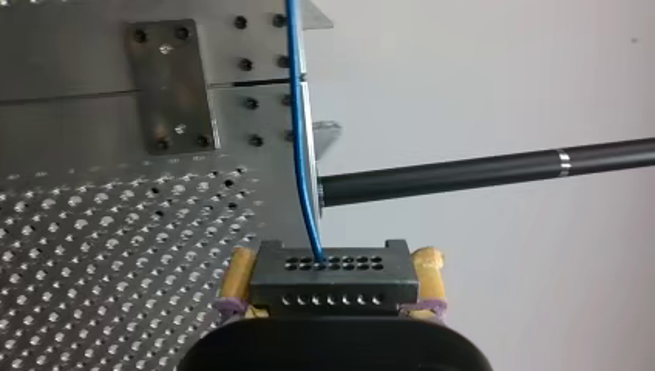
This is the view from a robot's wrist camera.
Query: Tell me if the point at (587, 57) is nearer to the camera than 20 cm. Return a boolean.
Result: False
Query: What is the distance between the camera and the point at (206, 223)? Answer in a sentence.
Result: The range from the camera to the point at (206, 223) is 39.5 cm.
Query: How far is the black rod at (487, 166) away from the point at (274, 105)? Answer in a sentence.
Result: The real-world distance between the black rod at (487, 166) and the point at (274, 105) is approximately 22.0 cm.
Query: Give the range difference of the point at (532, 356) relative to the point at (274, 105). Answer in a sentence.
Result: The difference in camera distance, the point at (532, 356) minus the point at (274, 105), is 17.8 cm.
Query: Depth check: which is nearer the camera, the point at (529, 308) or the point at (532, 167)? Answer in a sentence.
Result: For the point at (529, 308) versus the point at (532, 167), closer to the camera is the point at (532, 167).
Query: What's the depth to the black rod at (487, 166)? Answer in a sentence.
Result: From the lens, the black rod at (487, 166) is about 45.7 cm away.
